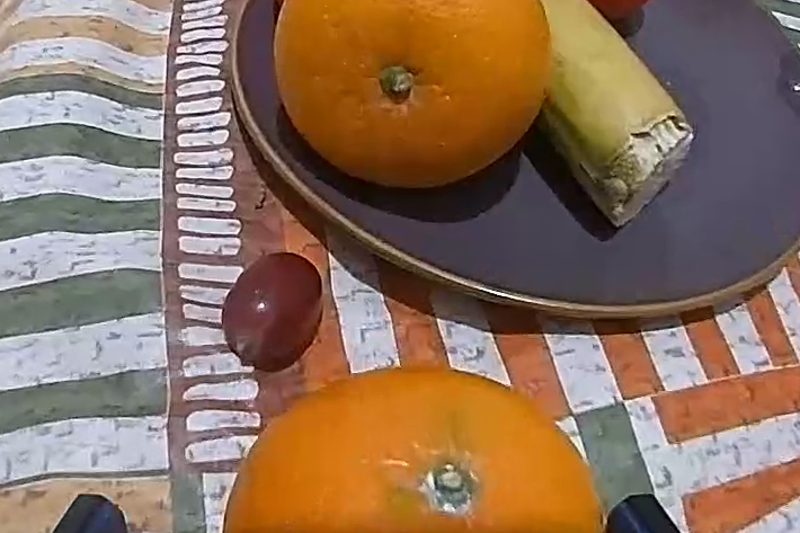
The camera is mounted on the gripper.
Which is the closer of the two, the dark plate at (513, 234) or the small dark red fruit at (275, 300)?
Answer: small dark red fruit
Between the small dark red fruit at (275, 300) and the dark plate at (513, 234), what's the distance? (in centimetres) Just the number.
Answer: 6.4
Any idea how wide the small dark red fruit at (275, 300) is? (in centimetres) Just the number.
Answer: 2.1
